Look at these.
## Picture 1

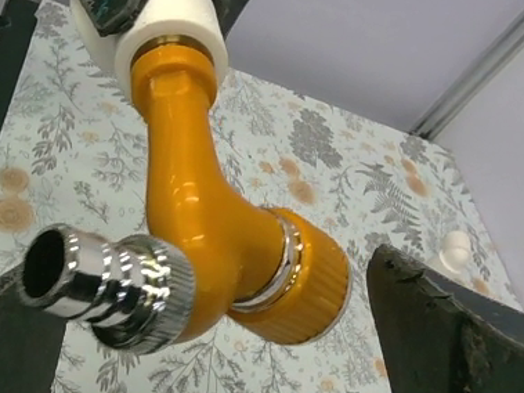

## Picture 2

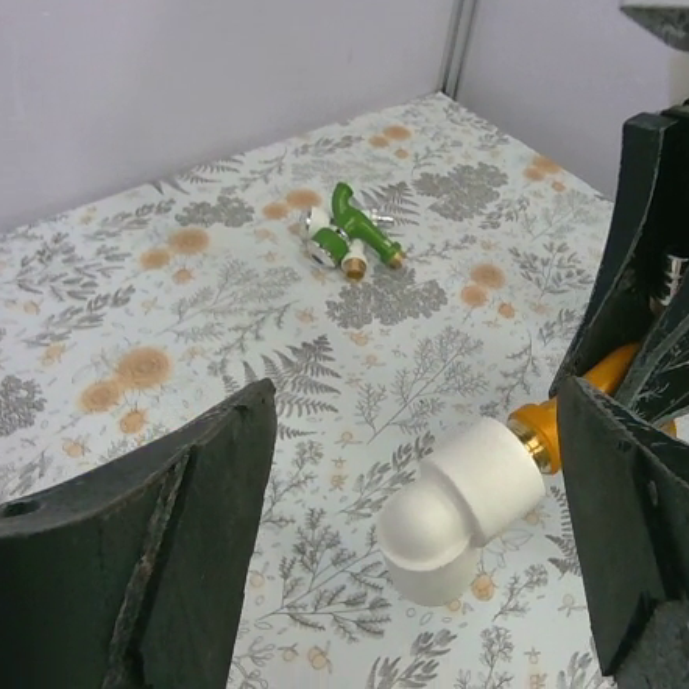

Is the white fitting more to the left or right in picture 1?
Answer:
left
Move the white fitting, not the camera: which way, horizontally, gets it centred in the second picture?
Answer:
left
